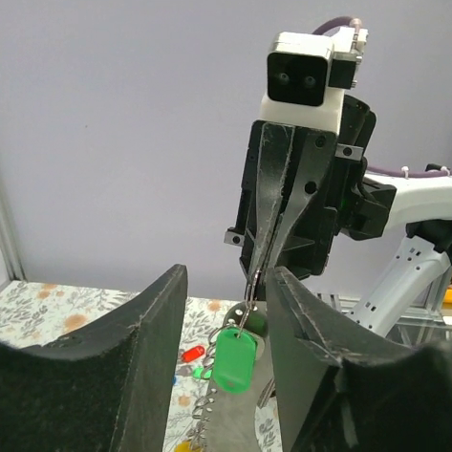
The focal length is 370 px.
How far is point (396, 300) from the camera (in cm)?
52.7
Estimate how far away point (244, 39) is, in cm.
67.2
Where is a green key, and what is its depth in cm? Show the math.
Position in the image: (236, 351)
Edge pixels: (230, 392), (238, 329)
Apparent span = sqrt((238 - 230)**2 + (392 - 329)**2) = 64 px
Real span ~ 3.1 cm
Depth = focal length * real span / apparent span = 370 * 3.1 / 64 = 17.9 cm
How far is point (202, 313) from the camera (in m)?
0.825
